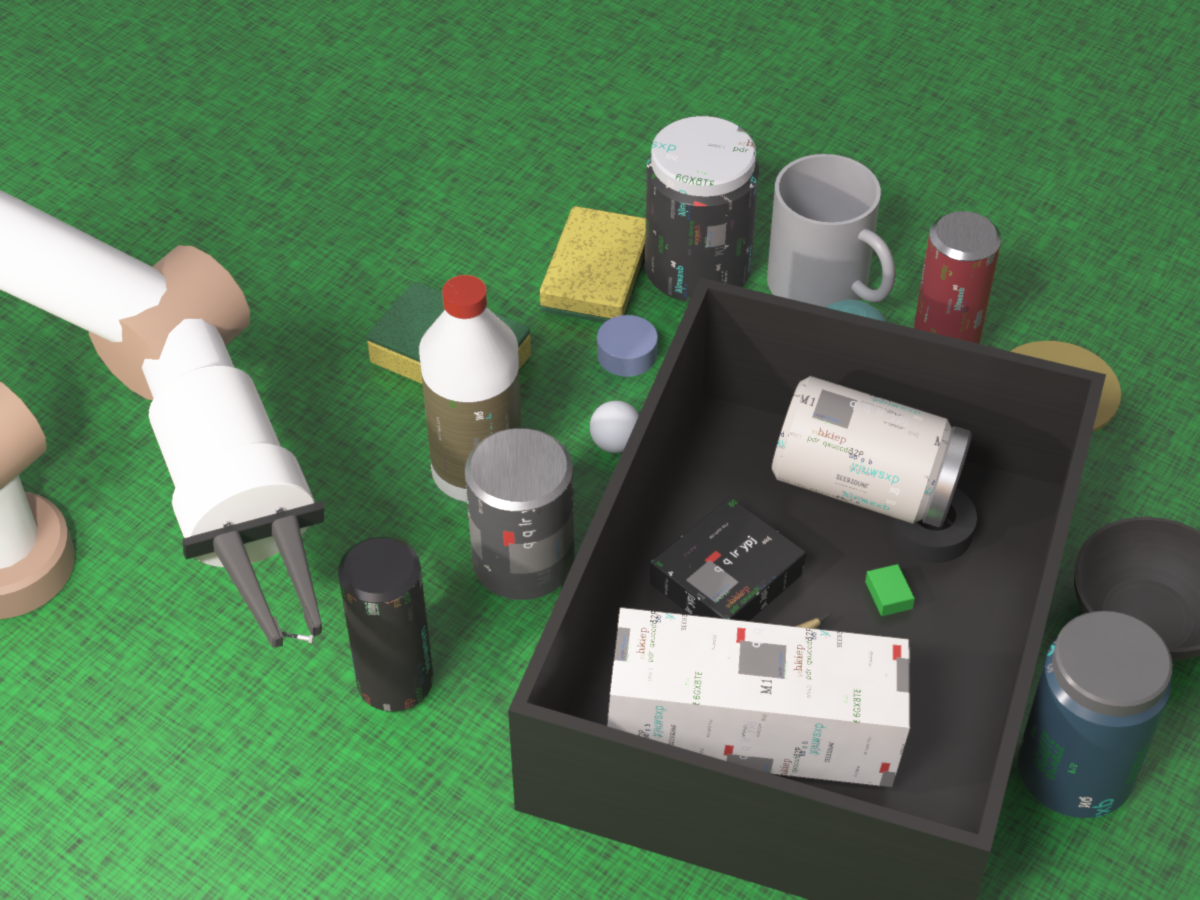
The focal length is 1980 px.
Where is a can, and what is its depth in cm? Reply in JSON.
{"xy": [386, 623], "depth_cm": 127.4}
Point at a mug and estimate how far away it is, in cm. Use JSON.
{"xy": [826, 248], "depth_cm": 154.7}
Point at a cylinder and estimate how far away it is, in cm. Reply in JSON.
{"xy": [627, 345], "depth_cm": 155.2}
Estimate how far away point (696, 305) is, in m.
1.443
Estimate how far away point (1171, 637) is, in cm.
139.1
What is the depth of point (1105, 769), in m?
1.250
